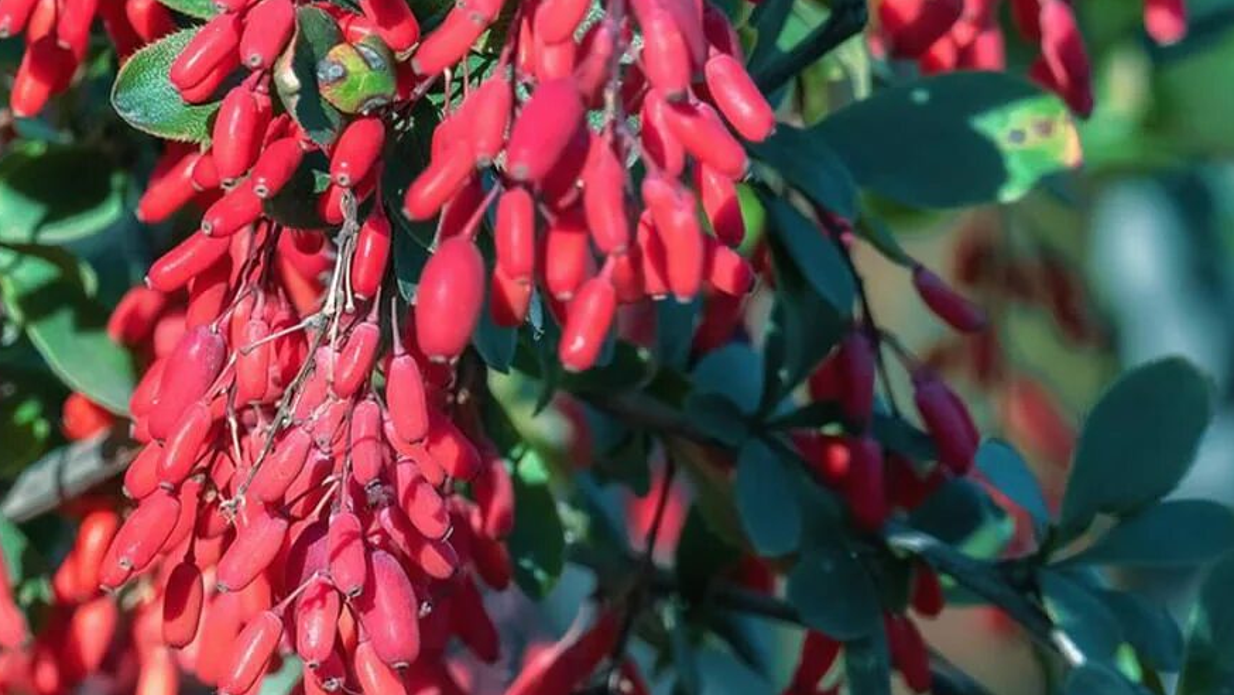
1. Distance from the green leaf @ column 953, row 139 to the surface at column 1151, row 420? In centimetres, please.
Roughly 3.2 centimeters.
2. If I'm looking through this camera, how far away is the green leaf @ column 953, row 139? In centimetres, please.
About 27.4 centimeters.
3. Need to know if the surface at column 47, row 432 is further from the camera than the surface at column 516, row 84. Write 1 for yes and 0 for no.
1
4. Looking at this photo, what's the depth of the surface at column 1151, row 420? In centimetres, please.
I'd estimate 28.0 centimeters.
